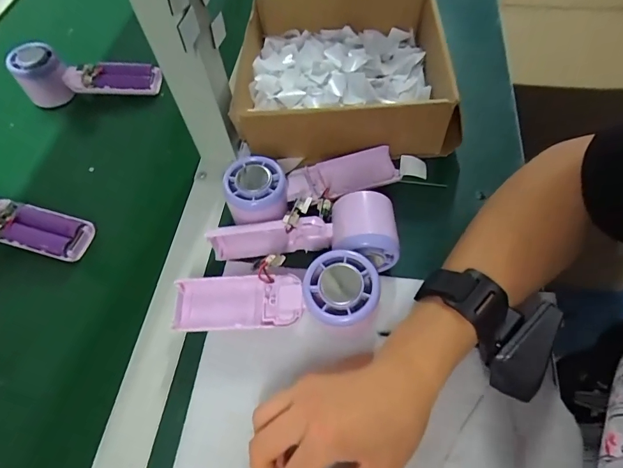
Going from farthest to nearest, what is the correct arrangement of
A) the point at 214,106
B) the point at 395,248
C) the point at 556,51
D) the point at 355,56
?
the point at 556,51
the point at 355,56
the point at 214,106
the point at 395,248

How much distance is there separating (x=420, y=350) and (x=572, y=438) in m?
0.122

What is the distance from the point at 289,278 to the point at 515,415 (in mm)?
192

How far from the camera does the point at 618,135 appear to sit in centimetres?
30.2

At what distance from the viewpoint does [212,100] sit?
36.2 cm

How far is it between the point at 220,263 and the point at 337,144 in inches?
6.52

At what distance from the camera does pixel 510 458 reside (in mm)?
272

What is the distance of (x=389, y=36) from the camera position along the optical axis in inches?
19.03

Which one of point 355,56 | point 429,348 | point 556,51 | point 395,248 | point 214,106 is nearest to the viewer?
point 429,348

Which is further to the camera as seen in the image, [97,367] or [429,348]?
[97,367]

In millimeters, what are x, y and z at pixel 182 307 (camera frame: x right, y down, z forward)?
(-105, 60, 325)

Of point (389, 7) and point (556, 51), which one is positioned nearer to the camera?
point (389, 7)

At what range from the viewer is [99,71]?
0.477 m

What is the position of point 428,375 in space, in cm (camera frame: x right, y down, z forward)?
(7.7, 9.3, 26.0)

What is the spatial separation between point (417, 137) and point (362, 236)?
5.47 inches

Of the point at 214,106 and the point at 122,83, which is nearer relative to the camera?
the point at 214,106

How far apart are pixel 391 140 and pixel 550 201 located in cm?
15.1

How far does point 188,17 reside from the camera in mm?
300

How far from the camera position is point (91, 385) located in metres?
0.554

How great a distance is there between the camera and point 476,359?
30.5 cm

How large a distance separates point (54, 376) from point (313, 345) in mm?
416

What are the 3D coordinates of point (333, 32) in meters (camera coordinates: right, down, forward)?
(0.026, -0.242, 0.477)

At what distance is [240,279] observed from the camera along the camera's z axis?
32.5cm
